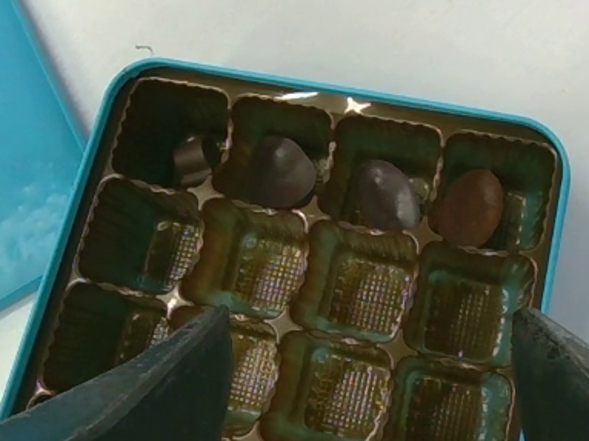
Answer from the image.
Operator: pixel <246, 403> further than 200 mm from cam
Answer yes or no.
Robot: yes
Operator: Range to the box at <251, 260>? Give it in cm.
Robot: 27.9 cm
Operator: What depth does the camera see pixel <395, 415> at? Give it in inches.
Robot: 10.2 in
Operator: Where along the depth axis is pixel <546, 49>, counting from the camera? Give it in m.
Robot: 0.300 m
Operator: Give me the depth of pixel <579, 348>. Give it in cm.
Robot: 10.8 cm
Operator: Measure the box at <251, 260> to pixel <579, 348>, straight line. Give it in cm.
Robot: 18.3 cm
